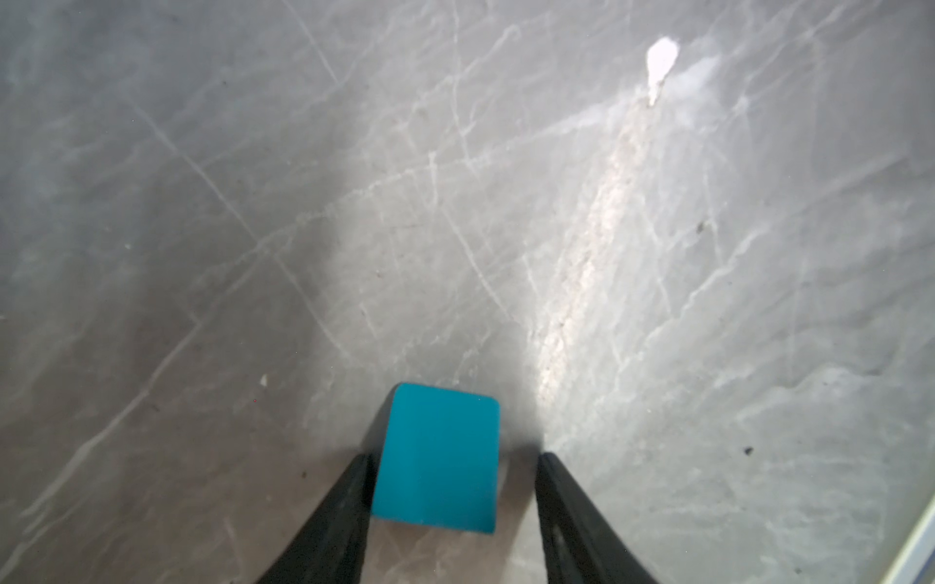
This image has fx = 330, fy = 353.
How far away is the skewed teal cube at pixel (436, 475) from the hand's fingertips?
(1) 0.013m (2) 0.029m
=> 1
